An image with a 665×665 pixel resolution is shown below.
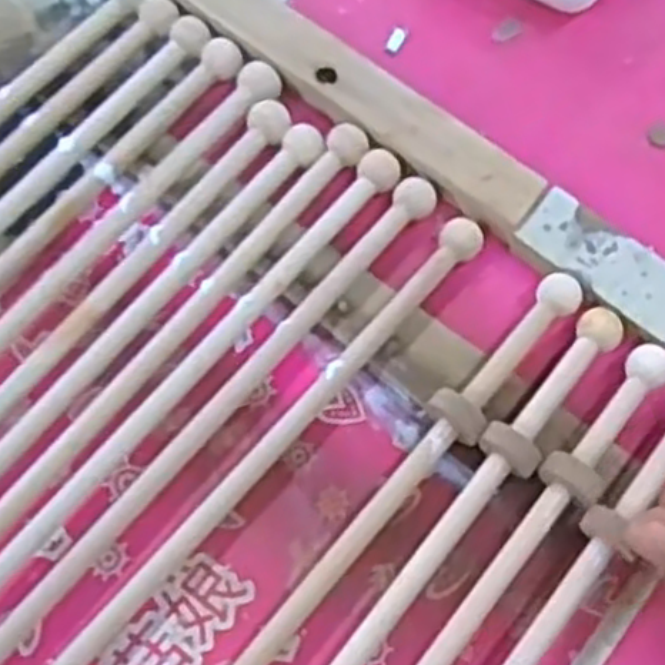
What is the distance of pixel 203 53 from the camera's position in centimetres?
49.3

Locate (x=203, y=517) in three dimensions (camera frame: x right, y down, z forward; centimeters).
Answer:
(-5.2, 7.5, 42.3)

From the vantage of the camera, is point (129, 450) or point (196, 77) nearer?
point (129, 450)

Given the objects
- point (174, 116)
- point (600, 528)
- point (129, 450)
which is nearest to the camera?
point (600, 528)

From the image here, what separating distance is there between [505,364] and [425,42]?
171mm

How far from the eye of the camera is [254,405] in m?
0.439

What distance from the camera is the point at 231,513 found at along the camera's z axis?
0.423 m

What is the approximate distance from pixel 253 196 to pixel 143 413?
10.8 cm

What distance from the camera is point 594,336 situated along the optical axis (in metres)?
0.419

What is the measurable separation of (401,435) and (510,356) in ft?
0.184

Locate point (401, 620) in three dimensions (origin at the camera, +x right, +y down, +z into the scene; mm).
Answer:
(27, 114, 402)

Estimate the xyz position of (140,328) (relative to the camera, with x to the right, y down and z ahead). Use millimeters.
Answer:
(-81, -1, 452)

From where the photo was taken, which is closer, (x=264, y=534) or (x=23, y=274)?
(x=264, y=534)

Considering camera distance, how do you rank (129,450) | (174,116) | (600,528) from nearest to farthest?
(600,528), (129,450), (174,116)

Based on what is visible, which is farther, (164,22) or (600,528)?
(164,22)

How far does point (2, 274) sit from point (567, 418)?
0.253 meters

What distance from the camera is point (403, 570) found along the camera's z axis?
1.341ft

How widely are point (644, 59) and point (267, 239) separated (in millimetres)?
197

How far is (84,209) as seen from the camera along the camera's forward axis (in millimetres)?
478

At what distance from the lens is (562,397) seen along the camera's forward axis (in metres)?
0.414

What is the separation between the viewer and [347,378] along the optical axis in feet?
1.429

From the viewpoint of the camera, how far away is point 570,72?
48.9cm

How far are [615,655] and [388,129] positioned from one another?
0.245 m
